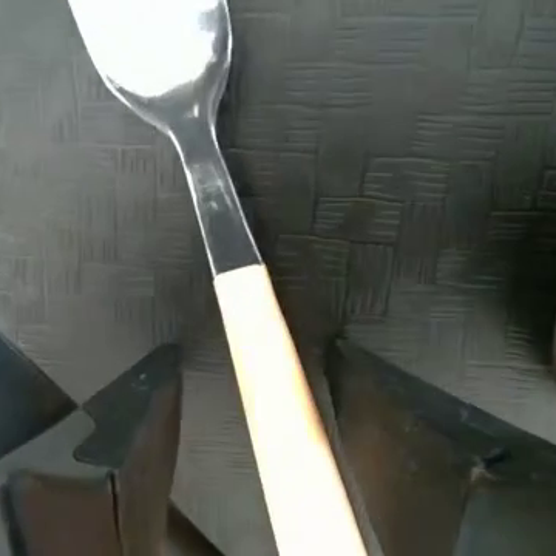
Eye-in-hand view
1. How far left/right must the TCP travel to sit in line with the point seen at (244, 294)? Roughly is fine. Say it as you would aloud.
three millimetres left
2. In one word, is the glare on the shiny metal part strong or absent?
Strong
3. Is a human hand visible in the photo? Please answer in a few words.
No, none is visible.
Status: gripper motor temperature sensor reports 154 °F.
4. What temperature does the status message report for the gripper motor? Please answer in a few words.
154 °F
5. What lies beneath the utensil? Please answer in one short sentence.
A dark, textured surface lies beneath the utensil.
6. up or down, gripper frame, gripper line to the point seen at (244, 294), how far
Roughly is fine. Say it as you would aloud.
twenty-one millimetres up
